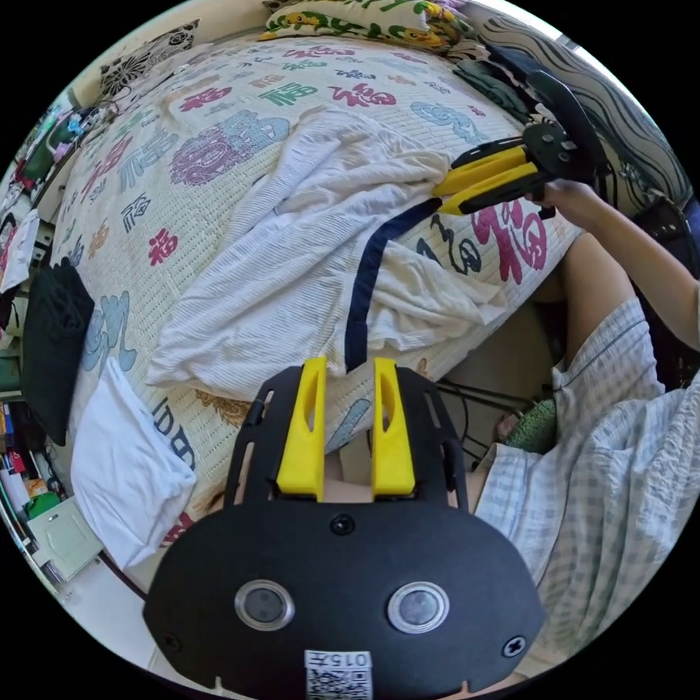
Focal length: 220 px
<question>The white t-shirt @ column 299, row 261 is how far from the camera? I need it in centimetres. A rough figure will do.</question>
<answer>approximately 20 centimetres</answer>
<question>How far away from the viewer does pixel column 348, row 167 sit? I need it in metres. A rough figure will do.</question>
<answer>approximately 0.23 metres</answer>
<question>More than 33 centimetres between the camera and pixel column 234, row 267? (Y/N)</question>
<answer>N</answer>
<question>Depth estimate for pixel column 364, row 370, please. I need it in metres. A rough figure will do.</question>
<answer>approximately 0.23 metres</answer>
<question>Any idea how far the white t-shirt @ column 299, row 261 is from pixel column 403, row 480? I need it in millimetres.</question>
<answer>approximately 201 millimetres</answer>
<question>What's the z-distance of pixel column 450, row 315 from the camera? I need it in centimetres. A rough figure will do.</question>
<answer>approximately 23 centimetres</answer>
